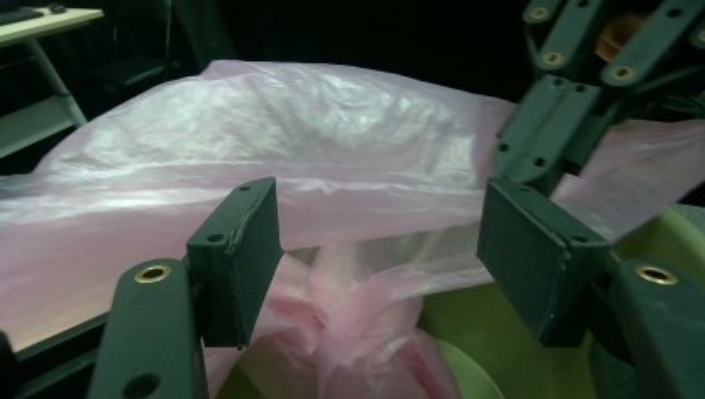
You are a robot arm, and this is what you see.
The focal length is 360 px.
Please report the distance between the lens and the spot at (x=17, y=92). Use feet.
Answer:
5.4ft
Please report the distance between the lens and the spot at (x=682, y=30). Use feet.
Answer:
0.4ft
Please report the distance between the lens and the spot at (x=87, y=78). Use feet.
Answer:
5.8ft
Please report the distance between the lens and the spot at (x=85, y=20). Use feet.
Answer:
4.6ft
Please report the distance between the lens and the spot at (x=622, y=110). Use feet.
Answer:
0.4ft
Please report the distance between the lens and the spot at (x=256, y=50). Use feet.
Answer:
4.6ft
